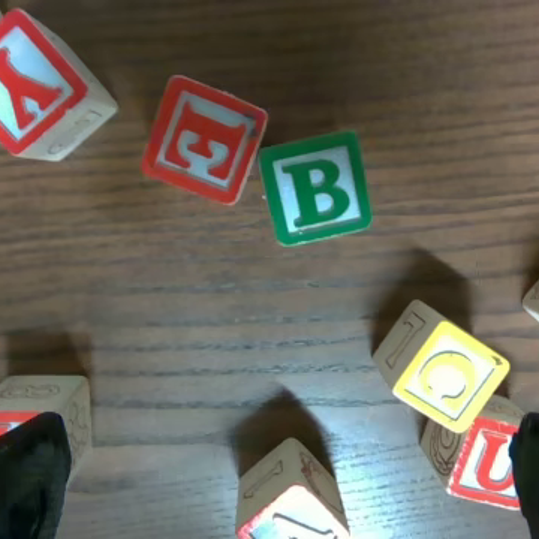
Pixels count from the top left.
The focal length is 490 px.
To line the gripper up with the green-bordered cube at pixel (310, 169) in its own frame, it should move 0.8cm right and 3.5cm up.
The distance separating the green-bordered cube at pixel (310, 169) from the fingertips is 8.0cm.
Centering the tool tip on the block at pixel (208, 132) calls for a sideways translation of 2.2cm left.
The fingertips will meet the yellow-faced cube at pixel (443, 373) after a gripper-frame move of 5.2cm right, 2.8cm down and 5.7cm forward.
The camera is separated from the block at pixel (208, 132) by 14.1cm.
